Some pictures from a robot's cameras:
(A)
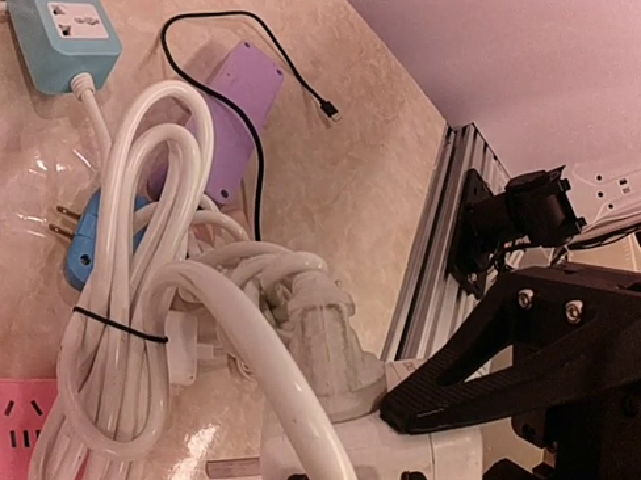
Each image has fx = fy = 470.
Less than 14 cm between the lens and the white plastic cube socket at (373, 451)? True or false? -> True.
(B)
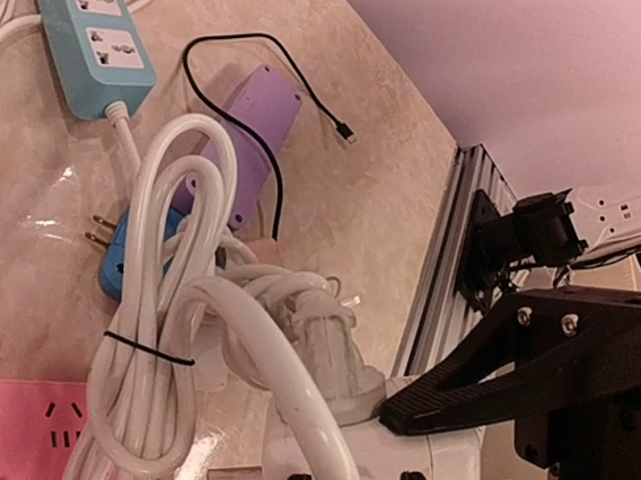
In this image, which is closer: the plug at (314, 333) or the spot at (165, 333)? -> The plug at (314, 333).
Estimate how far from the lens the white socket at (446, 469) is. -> ~10 cm.
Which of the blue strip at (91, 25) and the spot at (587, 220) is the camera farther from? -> The spot at (587, 220).
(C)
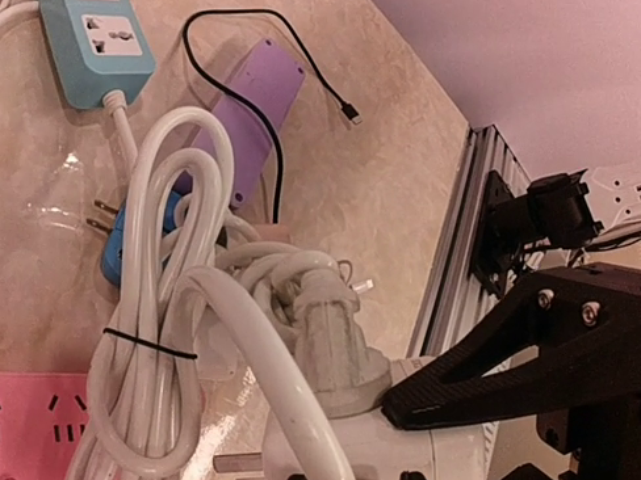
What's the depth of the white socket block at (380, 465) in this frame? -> ~10 cm.
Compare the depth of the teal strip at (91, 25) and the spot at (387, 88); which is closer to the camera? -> The teal strip at (91, 25).
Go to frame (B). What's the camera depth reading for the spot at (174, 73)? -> ~34 cm.
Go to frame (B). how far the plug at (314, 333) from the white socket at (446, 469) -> ~5 cm.
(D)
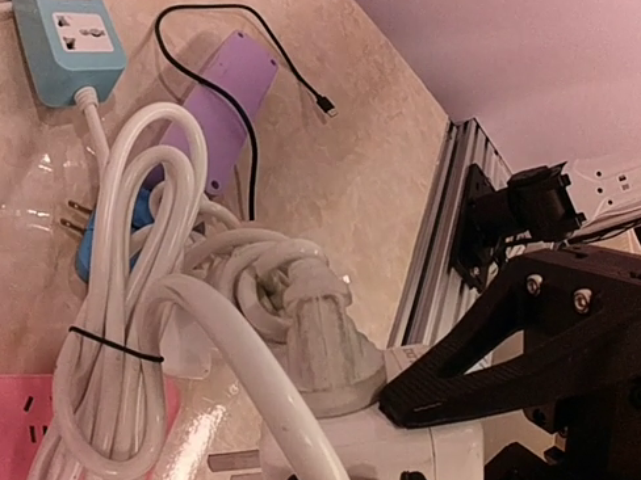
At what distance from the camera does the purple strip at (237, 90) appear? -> ~34 cm.
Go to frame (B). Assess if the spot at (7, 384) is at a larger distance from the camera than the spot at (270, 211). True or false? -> False.
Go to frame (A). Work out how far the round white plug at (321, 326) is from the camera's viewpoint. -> ~12 cm.
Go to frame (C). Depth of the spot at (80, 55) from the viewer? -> ~22 cm.
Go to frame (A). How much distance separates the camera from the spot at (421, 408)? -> ~11 cm.
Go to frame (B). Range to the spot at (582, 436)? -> ~14 cm.
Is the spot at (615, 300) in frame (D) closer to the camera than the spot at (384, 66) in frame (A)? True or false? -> True.
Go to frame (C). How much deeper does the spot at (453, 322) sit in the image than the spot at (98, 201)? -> ~21 cm.
